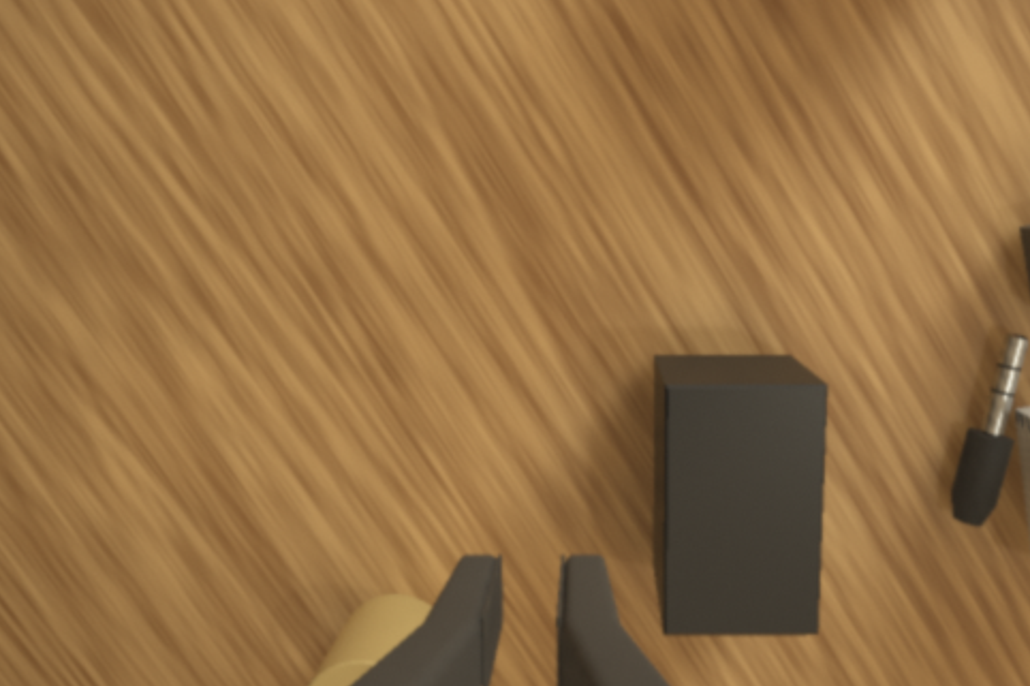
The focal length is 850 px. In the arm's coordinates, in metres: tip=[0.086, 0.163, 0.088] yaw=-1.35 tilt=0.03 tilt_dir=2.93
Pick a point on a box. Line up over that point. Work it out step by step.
Box: at (738, 494)
Where the gripper would land: (560, 424)
Offset right in the image ≈ 0.046 m
Offset up in the image ≈ -0.007 m
Image right, in the arm's axes = (cos(yaw), sin(yaw)) = (cos(-1.35), sin(-1.35)) = (0.219, -0.976)
Image up, in the arm's axes = (-sin(yaw), cos(yaw)) = (0.976, 0.219)
Move = offset right × image right + offset up × image up = 0.046 × (0.219, -0.976) + (-0.007) × (0.976, 0.219) = (0.003, -0.046) m
Goal = tip + move = (0.086, 0.163) + (0.003, -0.046) = (0.089, 0.117) m
Length of the move = √(0.003² + (-0.046)²) = 0.046 m
Lined up before the move (within 0.02 m)? 0.046 ≥ 0.02, so no
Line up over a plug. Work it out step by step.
Plug: at (988, 443)
Where the gripper would land: (560, 424)
Offset right in the image ≈ 0.121 m
Offset up in the image ≈ -0.004 m
Image right, in the arm's axes = (cos(yaw), sin(yaw)) = (cos(-1.35), sin(-1.35)) = (0.219, -0.976)
Image up, in the arm's axes = (-sin(yaw), cos(yaw)) = (0.976, 0.219)
Move = offset right × image right + offset up × image up = 0.121 × (0.219, -0.976) + (-0.004) × (0.976, 0.219) = (0.023, -0.119) m
Goal = tip + move = (0.086, 0.163) + (0.023, -0.119) = (0.109, 0.044) m
Length of the move = √(0.023² + (-0.119)²) = 0.121 m
Lined up before the move (within 0.02 m)? 0.121 ≥ 0.02, so no
